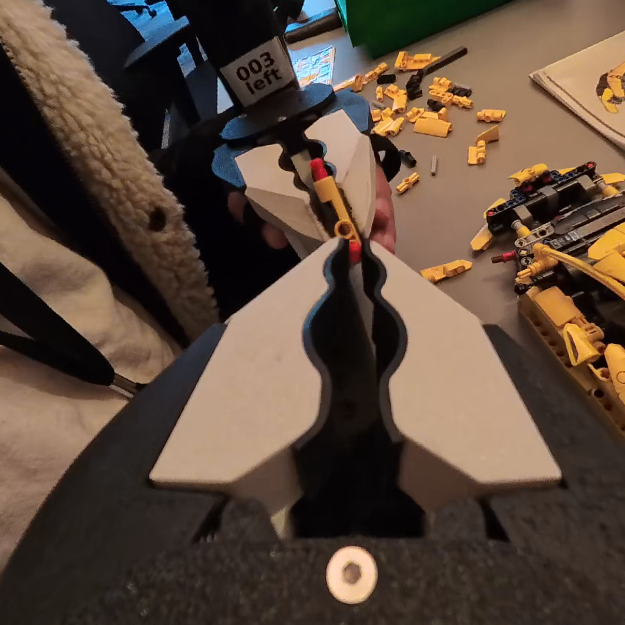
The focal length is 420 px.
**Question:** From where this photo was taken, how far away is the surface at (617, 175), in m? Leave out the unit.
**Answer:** 0.280

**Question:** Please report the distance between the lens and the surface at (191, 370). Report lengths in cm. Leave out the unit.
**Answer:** 8.8

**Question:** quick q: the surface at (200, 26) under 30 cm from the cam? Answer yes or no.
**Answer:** Yes.

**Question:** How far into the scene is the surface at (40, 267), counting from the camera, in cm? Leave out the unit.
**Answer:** 22.1

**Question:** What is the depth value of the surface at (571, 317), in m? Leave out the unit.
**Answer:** 0.212

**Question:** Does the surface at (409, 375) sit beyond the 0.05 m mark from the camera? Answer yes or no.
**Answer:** Yes.

